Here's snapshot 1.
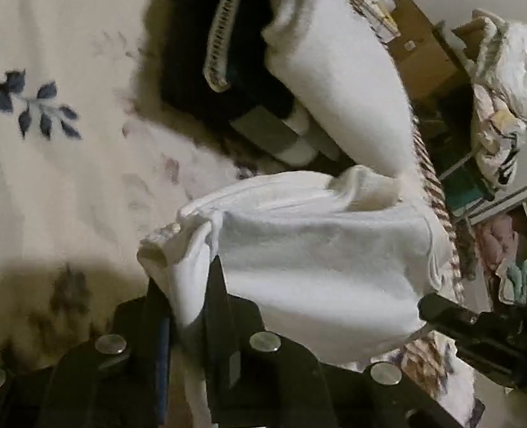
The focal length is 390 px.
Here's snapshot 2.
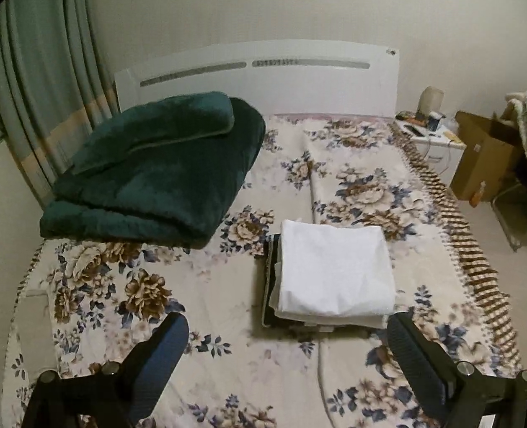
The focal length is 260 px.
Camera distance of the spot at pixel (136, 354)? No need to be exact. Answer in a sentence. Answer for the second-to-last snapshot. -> The range from the camera to the spot at pixel (136, 354) is 82 mm.
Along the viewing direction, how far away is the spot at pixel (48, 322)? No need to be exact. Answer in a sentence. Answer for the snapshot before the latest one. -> The spot at pixel (48, 322) has a depth from the camera of 220 mm.
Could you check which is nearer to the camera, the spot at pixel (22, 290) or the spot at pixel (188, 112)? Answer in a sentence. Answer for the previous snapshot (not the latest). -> Looking at the spot at pixel (22, 290) and the spot at pixel (188, 112), the camera sits closer to the spot at pixel (22, 290).
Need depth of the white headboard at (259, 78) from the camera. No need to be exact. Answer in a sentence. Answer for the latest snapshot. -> The depth of the white headboard at (259, 78) is 1459 mm.
